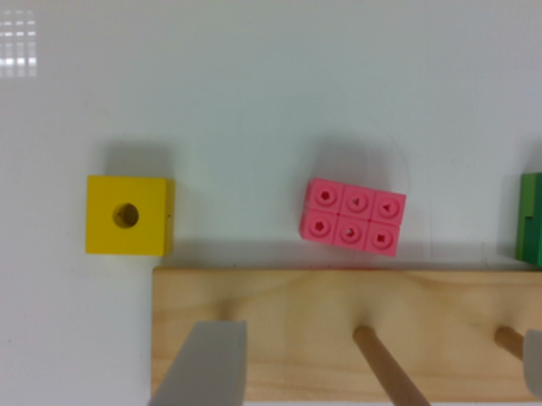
Operator: Which item is narrower across in real life, the pink block @ (319,224) or the yellow block @ (129,208)?
(a) the pink block (b) the yellow block
Robot: a
Operator: Horizontally in the photo, is the path from the pink block @ (319,224) to the yellow block @ (129,208) to the right or to the left?
(a) left (b) right
Robot: a
